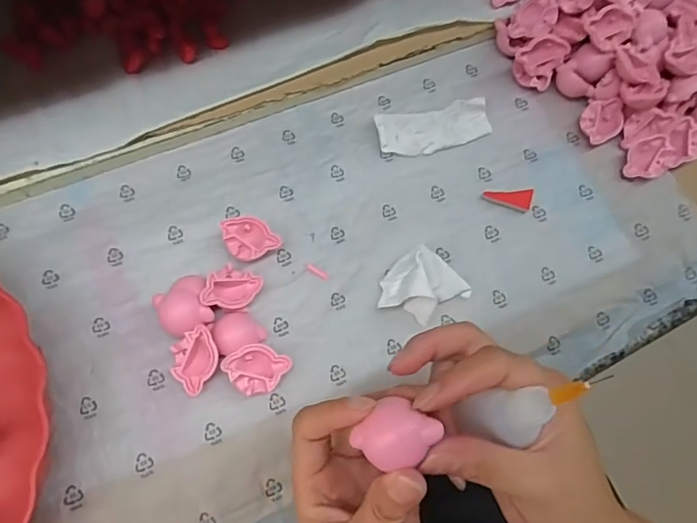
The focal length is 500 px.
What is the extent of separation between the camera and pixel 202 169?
34.4 cm

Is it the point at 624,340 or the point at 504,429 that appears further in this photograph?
the point at 624,340

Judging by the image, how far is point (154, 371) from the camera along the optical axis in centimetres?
29.2

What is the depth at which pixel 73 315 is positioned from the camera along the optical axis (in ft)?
0.98

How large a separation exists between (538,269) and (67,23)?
1.193 feet

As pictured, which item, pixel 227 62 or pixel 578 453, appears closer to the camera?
pixel 578 453

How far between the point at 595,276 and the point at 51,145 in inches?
14.44

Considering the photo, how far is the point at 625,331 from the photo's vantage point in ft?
1.07

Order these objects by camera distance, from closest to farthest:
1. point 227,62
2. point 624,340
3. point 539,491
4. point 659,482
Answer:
point 539,491
point 624,340
point 227,62
point 659,482

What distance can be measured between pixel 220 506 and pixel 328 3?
35.0 centimetres

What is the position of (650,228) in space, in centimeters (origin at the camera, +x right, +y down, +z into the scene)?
(20.7, -2.3, 34.4)

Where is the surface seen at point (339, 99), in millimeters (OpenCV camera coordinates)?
(-7, -120, 374)

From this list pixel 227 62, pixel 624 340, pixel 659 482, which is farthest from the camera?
pixel 659 482

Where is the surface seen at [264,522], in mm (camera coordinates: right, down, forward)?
(-46, 144, 278)

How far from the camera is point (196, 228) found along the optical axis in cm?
32.7

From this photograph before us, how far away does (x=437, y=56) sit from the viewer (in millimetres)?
387

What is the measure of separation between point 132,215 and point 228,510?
0.19m

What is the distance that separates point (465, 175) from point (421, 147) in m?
0.04

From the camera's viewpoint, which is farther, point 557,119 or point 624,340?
point 557,119

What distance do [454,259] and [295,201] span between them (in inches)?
4.45

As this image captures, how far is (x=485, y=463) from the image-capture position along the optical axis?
20.0cm

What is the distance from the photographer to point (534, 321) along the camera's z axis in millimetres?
321

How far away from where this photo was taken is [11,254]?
0.31 m
